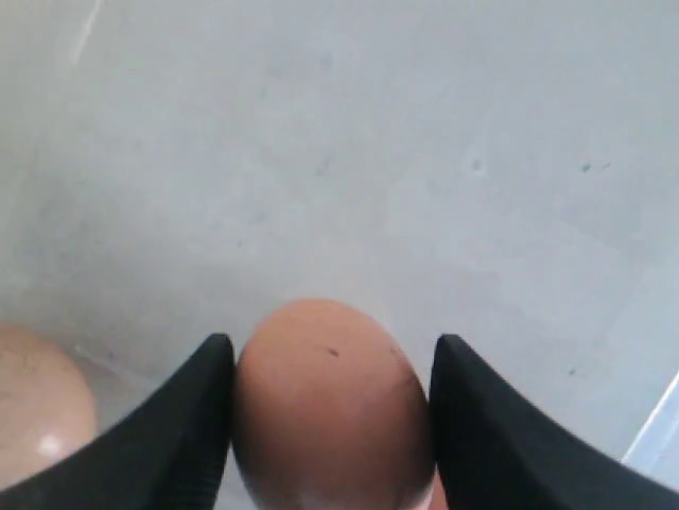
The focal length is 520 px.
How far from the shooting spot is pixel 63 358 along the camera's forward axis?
15.8 cm

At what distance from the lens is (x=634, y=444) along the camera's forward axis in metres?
0.189

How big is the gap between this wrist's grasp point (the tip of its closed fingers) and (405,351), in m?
0.070

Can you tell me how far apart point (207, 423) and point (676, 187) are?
0.166m

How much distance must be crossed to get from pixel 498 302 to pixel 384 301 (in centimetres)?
3.9

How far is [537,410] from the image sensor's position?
9.0cm

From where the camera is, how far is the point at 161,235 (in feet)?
0.590

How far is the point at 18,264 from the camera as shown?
0.181 meters

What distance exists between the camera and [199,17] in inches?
6.61

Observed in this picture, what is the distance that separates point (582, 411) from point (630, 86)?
0.369ft

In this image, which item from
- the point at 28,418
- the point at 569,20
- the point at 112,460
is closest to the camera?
the point at 112,460

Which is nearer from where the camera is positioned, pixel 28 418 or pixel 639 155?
pixel 28 418

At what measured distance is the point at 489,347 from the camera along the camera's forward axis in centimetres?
18.5

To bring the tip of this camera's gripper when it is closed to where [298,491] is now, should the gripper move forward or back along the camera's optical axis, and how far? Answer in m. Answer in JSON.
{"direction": "back", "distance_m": 0.028}

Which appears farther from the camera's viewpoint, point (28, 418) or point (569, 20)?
point (569, 20)

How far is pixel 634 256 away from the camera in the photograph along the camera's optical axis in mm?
180

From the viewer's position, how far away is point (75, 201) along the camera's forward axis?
7.01 inches

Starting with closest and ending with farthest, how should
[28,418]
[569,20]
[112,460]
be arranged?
[112,460]
[28,418]
[569,20]

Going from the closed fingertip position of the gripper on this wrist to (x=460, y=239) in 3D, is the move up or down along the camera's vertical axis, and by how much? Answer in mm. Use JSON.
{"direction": "up", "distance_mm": 29}

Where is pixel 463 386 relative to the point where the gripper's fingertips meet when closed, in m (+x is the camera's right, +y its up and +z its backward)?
(0.024, 0.003, 0.022)

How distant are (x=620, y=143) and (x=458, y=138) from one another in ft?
0.173

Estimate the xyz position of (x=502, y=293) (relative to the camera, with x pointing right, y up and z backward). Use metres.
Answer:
(0.057, -0.021, -0.182)

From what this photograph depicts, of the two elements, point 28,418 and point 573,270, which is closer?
point 28,418

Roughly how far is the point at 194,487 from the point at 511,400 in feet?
0.182

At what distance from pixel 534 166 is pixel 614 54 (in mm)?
42

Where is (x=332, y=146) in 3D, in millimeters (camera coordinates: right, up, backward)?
(-2, 29, -175)

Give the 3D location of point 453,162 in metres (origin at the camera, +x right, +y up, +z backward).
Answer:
(0.039, 0.024, -0.175)
